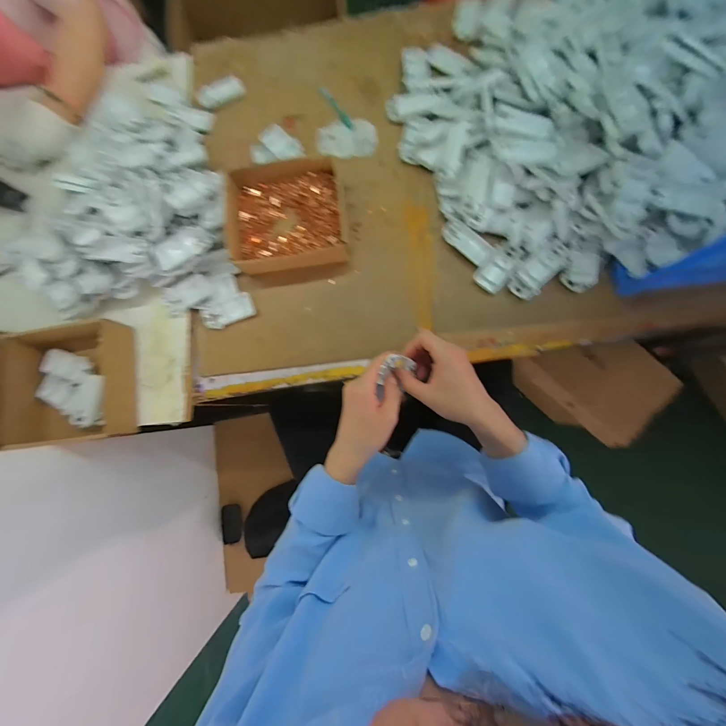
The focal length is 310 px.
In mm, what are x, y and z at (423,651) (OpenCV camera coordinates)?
(42, 201, 216)

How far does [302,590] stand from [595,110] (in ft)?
2.395

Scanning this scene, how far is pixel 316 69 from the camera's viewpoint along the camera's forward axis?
2.115 feet

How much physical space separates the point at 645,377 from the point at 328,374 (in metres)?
1.000

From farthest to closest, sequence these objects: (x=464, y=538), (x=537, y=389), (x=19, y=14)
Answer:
(x=537, y=389) → (x=19, y=14) → (x=464, y=538)

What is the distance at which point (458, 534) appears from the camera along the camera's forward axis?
1.122 ft

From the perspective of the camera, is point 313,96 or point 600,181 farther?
point 313,96

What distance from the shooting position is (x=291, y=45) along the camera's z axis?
657 millimetres

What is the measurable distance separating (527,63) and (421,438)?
0.677 meters

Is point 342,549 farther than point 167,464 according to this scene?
No

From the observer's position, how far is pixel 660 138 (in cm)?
45.9

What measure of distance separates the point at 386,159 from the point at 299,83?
26.1 centimetres

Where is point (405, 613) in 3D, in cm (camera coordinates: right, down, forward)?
(3.5, 20.5, 25.4)

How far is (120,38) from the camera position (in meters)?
0.740

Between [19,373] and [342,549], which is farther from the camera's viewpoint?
[19,373]

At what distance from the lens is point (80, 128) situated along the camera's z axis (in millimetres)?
649

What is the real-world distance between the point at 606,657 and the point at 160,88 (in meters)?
1.076

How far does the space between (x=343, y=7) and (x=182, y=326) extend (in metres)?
0.983

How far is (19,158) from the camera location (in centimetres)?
65.5

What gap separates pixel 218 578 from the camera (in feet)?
2.804

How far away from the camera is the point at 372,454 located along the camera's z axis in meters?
0.370

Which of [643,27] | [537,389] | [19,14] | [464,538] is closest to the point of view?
[464,538]

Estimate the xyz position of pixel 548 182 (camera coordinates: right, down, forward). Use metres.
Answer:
(0.285, -0.278, 0.477)
